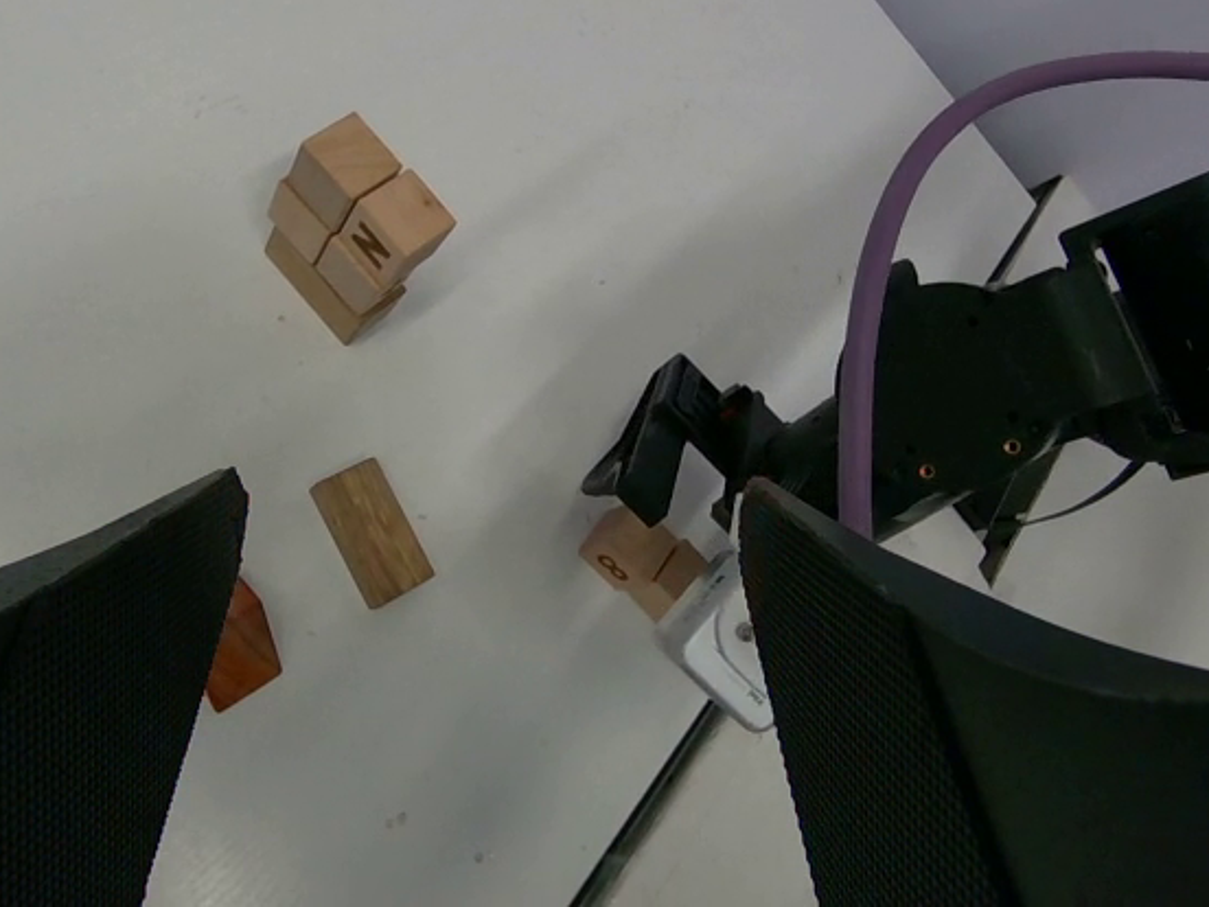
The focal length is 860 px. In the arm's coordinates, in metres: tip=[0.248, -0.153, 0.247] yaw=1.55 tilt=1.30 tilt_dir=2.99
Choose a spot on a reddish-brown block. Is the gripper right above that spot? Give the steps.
Reddish-brown block: pixel (239, 645)
Where the gripper would land: (270, 624)
Error right in the image ~ -0.011 m
Error up in the image ~ -0.008 m
Image right, in the arm's axes = (cos(yaw), sin(yaw)) = (cos(1.55), sin(1.55)) = (0.021, 1.000)
Image up, in the arm's axes = (-sin(yaw), cos(yaw)) = (-1.000, 0.021)
Move = error right * image right + error up * image up = -0.011 * (0.021, 1.000) + (-0.008) * (-1.000, 0.021) = (0.008, -0.011) m
Target = tip + move = (0.248, -0.153) + (0.008, -0.011) = (0.256, -0.164) m
Distance to move = sqrt(0.008**2 + (-0.011)**2) = 0.014 m
Lined up (within 0.02 m)? 0.014 < 0.02, so yes
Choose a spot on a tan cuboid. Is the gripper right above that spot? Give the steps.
Tan cuboid: pixel (373, 529)
Where the gripper would land: (270, 624)
Error right in the image ~ 0.039 m
Error up in the image ~ 0.044 m
Image right, in the arm's axes = (cos(yaw), sin(yaw)) = (cos(1.55), sin(1.55)) = (0.021, 1.000)
Image up, in the arm's axes = (-sin(yaw), cos(yaw)) = (-1.000, 0.021)
Move = error right * image right + error up * image up = 0.039 * (0.021, 1.000) + 0.044 * (-1.000, 0.021) = (-0.043, 0.040) m
Target = tip + move = (0.248, -0.153) + (-0.043, 0.040) = (0.205, -0.113) m
Distance to move = sqrt((-0.043)**2 + 0.040**2) = 0.059 m
Lined up (within 0.02 m)? 0.059 >= 0.02, so no
